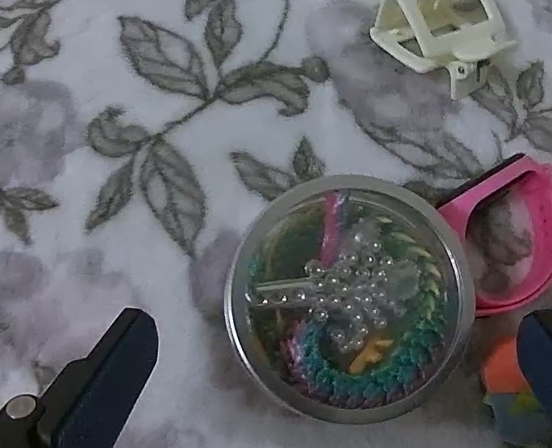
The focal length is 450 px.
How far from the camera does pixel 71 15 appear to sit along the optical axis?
0.166m

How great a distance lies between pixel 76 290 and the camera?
136 mm

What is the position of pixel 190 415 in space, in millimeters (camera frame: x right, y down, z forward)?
(-28, 59, 128)

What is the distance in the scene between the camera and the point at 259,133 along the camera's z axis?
0.156m

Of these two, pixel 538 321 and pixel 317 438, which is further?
pixel 317 438

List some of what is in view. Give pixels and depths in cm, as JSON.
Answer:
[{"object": "round metal tin", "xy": [348, 299], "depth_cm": 11.5}]

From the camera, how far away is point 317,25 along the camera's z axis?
0.565 ft

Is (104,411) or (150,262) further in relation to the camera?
(150,262)

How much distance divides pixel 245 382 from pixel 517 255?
0.108m

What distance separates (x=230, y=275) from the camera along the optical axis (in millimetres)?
111

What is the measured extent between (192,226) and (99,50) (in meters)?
0.086

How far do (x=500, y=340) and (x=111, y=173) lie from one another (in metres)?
0.149

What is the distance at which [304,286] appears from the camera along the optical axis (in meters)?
0.114

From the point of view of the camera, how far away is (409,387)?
0.349 feet

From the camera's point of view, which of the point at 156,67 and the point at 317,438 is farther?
the point at 156,67

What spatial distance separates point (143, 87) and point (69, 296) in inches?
3.16

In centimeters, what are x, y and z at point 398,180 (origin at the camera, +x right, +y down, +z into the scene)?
(4.4, -1.5, 15.5)

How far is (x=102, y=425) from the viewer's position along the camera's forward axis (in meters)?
0.083
